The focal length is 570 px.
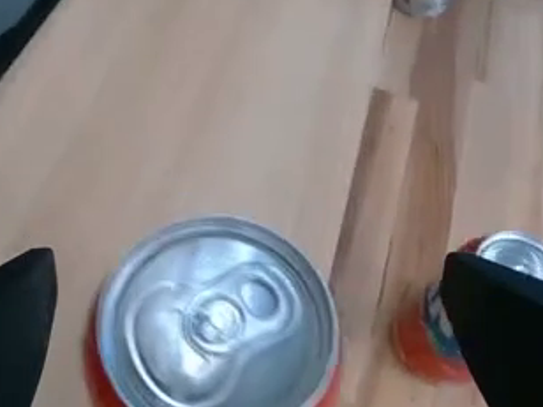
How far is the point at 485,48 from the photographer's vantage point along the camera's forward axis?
588 mm

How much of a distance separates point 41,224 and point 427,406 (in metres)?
0.28

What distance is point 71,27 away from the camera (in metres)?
0.33

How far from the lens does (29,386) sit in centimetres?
9.1

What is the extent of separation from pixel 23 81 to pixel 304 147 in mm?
160

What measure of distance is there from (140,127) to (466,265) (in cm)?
22.8

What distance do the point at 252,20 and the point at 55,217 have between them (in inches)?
6.91

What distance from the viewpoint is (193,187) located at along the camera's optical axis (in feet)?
0.94

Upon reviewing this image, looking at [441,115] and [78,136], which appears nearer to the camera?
[78,136]

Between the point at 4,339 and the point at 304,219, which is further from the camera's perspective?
the point at 304,219

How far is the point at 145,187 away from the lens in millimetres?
283

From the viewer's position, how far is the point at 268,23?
0.35 metres

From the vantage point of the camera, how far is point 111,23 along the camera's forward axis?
1.099 feet

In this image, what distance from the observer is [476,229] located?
1.570 feet

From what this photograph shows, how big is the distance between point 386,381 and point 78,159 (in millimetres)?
259

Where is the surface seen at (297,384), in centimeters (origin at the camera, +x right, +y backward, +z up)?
(0.5, -12.9, -4.0)

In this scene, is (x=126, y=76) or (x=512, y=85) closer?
(x=126, y=76)

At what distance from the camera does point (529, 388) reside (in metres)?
0.09

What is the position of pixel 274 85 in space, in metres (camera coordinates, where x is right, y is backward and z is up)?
(0.001, -0.329, 0.068)

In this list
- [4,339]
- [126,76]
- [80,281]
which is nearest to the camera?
[4,339]

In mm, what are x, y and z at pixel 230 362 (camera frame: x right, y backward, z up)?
(-9, -127, -35)

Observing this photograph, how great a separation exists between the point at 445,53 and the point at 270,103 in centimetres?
32.0

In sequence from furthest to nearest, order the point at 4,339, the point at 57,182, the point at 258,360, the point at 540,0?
the point at 540,0, the point at 57,182, the point at 258,360, the point at 4,339
